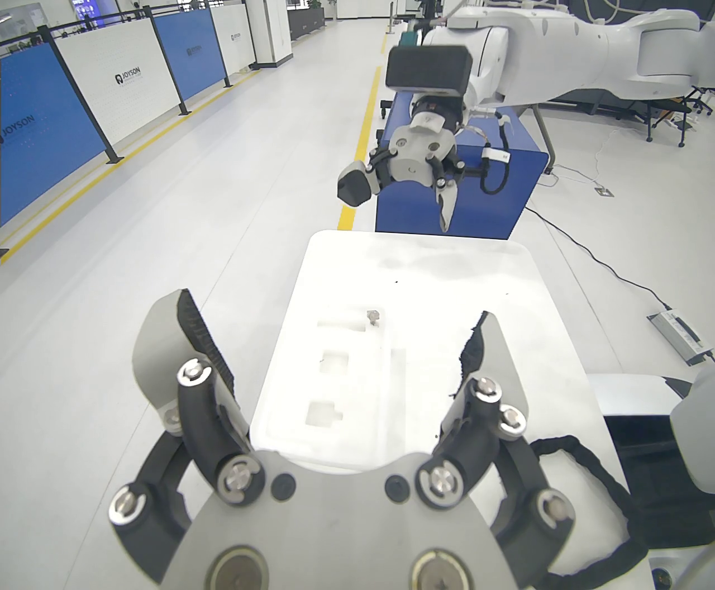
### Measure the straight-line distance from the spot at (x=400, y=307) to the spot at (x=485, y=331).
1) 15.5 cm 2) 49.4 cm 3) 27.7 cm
2

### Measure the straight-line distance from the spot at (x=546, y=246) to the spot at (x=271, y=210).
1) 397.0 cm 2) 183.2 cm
2

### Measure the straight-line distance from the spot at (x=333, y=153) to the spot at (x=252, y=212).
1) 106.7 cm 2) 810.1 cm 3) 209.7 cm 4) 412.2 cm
1

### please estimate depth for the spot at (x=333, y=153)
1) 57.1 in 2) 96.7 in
2

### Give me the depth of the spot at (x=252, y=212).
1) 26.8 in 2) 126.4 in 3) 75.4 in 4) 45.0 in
3

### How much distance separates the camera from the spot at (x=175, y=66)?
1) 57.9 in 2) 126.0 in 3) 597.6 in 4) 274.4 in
2

